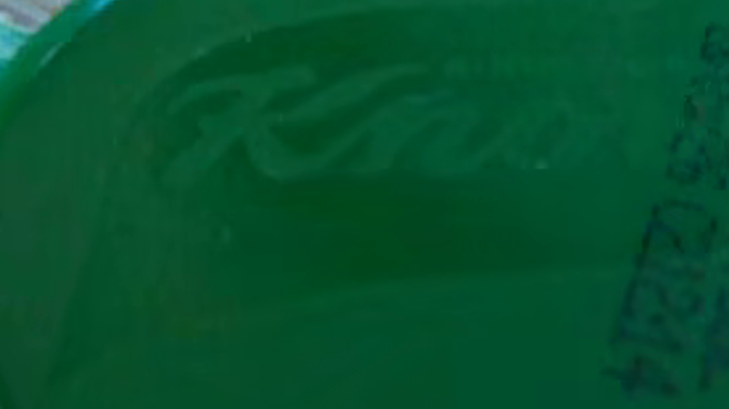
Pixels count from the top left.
What depth does the camera see point (11, 302) at (cm)? No need to be exact. 8 cm
Need depth of point (19, 17) from the camera. (Unit: cm) No need to be exact. 50 cm
How far away does point (138, 296) sit from the point where this was shot (cm)? No need to be exact. 8 cm
What's the depth to point (352, 344) (cm)? No need to be exact. 8 cm
Could you estimate how far point (265, 383) is from the camera (cm)? No need to be exact. 7 cm
How far away does point (553, 370) sit from the point where this was shot (cm)? No need to be exact. 7 cm
From this vantage point, how far off is point (199, 402) (cm)? No need to be exact. 7 cm
